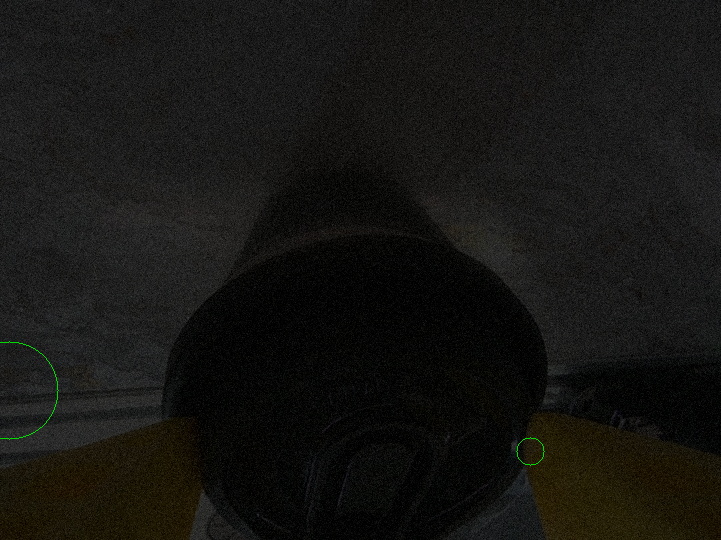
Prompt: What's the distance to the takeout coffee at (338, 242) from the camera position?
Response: Around 8.5cm.

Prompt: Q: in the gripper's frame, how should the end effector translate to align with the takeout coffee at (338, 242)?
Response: 0.6cm left and 4.1cm up.

